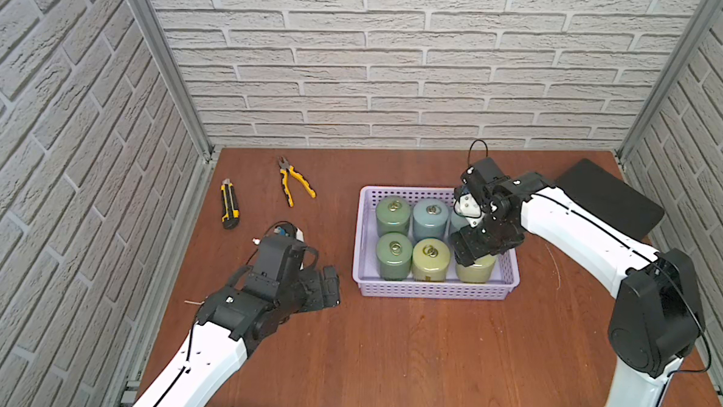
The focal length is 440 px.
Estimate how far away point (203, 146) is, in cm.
122.9
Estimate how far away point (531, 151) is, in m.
1.246
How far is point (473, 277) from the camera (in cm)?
93.4
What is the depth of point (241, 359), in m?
0.530
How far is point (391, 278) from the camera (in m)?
0.981
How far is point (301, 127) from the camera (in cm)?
121.3
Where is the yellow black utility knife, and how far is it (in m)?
(230, 216), 1.068 m
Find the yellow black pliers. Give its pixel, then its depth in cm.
(286, 169), 116.3 cm
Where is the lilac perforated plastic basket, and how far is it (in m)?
(405, 249), 0.929 m
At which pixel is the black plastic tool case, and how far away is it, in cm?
(615, 194), 107.1 cm
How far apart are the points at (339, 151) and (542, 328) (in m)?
0.692
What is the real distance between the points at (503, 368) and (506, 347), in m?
0.043
